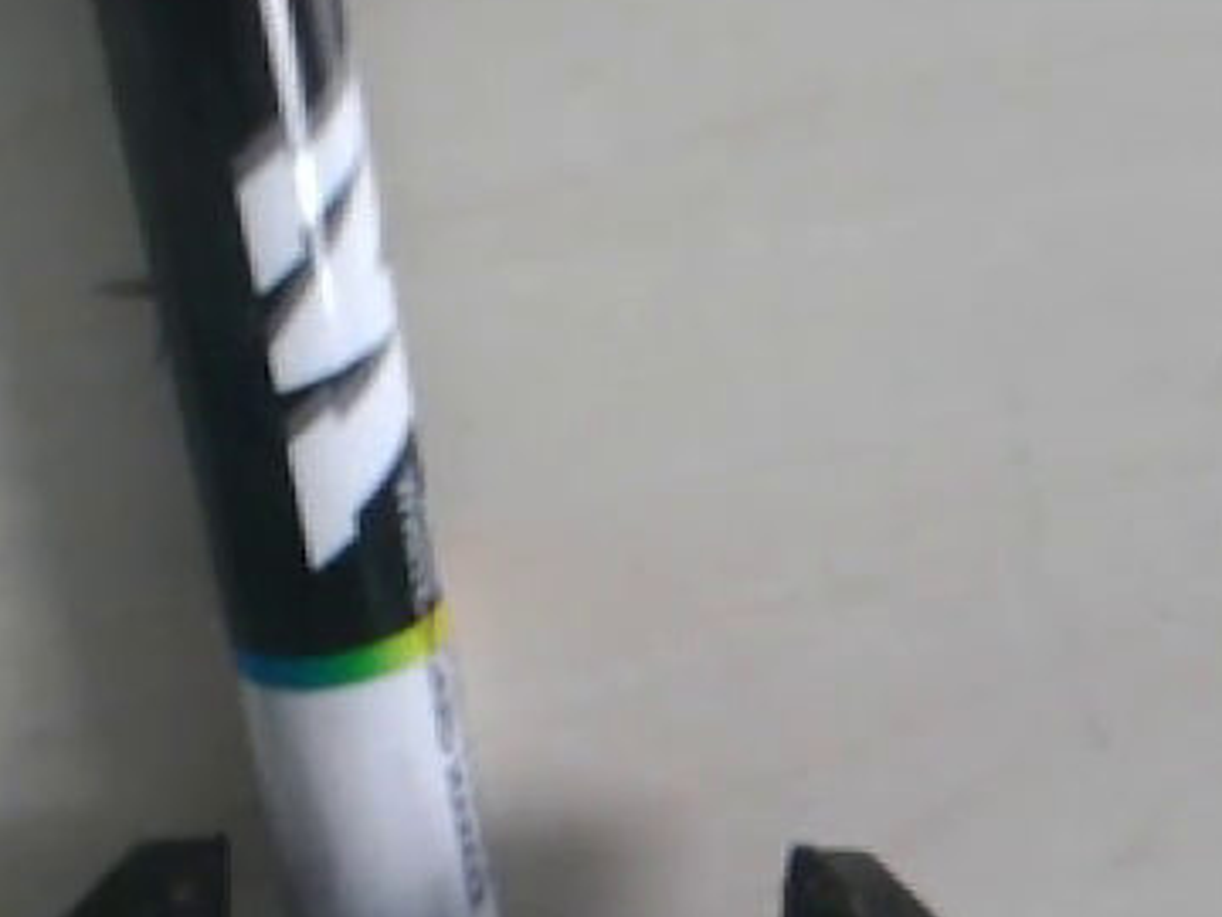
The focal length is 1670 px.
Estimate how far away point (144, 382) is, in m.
0.116
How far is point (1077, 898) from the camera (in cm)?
13.4
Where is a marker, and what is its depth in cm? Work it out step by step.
Position in the image: (392, 908)
Opposite edges: (225, 615), (437, 569)
Apparent size = √((437 − 225)² + (615 − 569)²) = 217 px
True size ≈ 1.4 cm
Distance = focal length × true size / apparent size = 1670 × 1.4 / 217 = 10.8 cm
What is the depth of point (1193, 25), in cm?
11.0
